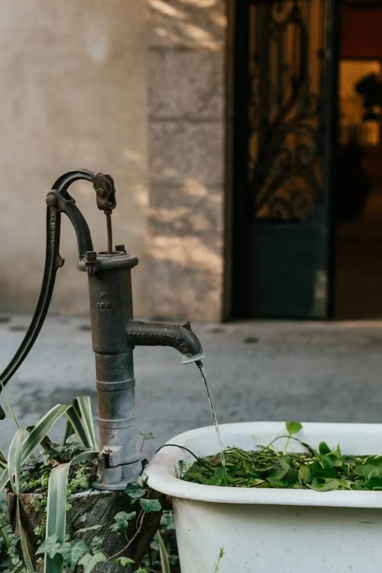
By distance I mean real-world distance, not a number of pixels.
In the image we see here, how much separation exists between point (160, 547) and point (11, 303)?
15.8ft

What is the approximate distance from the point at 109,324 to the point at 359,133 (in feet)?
59.8

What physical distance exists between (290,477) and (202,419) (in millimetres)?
2328

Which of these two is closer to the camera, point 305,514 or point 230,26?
point 305,514

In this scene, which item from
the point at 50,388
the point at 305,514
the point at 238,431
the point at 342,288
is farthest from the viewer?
the point at 342,288

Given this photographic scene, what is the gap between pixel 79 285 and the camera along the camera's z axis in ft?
25.1

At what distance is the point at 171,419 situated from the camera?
202 inches

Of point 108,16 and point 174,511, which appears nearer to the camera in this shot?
point 174,511

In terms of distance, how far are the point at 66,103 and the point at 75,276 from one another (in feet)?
3.69

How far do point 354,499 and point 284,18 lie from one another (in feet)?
16.9

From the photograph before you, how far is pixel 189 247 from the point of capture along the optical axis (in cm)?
727

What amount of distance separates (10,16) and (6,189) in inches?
43.8

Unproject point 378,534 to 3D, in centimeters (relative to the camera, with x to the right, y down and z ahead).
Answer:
(42, 55, 255)

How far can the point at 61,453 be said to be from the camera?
3.02 m

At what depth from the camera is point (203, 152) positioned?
23.5 feet

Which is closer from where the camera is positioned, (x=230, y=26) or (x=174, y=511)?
(x=174, y=511)

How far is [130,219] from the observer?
24.6ft

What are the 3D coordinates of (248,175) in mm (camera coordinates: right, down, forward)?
(364, -708, 7402)

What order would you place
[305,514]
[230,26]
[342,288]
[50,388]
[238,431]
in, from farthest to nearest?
[342,288], [230,26], [50,388], [238,431], [305,514]

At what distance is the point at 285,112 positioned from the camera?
7.30 meters

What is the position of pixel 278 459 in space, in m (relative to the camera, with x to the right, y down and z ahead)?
(0.22, 0.44, 2.91)

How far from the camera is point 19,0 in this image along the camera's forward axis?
742 cm

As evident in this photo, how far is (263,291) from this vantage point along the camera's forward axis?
7475mm
